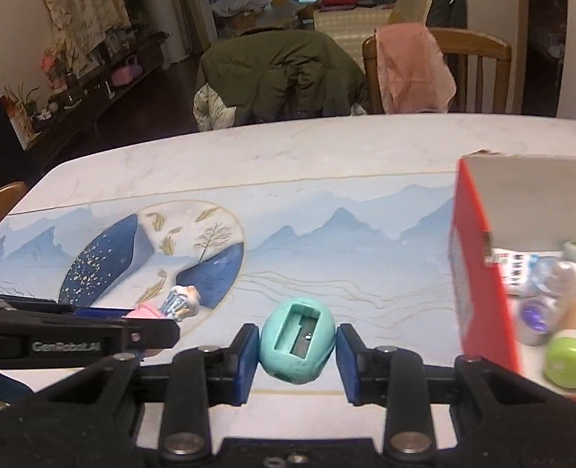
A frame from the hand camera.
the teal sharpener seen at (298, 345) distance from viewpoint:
13.5 cm
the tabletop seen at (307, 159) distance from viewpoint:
54.0 cm
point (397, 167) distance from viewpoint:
48.9 cm
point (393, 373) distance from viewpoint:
8.5 cm
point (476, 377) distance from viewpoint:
7.7 cm
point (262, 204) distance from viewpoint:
47.8 cm
